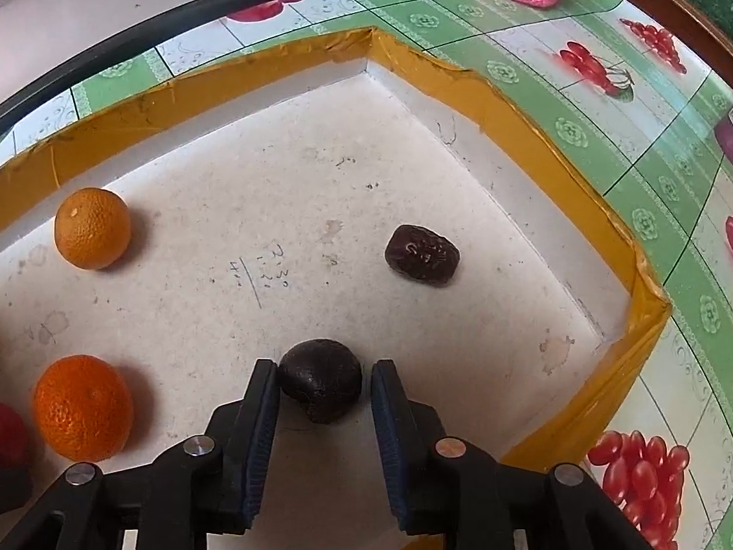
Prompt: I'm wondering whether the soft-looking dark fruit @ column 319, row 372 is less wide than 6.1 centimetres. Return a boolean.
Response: true

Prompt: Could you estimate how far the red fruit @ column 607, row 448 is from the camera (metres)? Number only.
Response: 0.118

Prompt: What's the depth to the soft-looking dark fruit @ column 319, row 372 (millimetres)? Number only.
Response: 114

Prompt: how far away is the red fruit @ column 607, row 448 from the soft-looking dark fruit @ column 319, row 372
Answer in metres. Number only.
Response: 0.124

